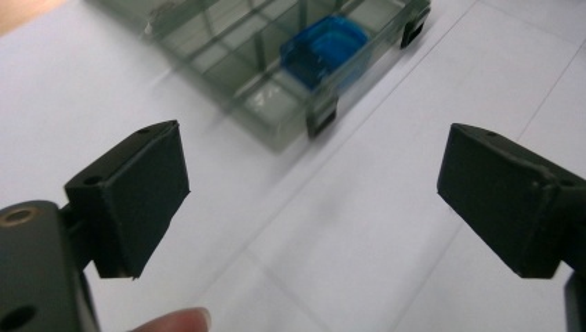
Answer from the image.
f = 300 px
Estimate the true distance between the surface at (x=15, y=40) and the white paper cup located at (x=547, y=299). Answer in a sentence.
I can't answer that: there isn't a white paper cup in the photo.

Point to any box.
(x=228, y=62)

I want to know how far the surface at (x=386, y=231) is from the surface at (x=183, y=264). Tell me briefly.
roughly 4.9 inches

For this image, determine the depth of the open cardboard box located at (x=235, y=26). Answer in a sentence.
I can't answer that: there isn't an open cardboard box in the photo.

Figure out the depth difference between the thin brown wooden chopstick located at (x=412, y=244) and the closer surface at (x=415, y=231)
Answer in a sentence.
The camera can't see the thin brown wooden chopstick from here.

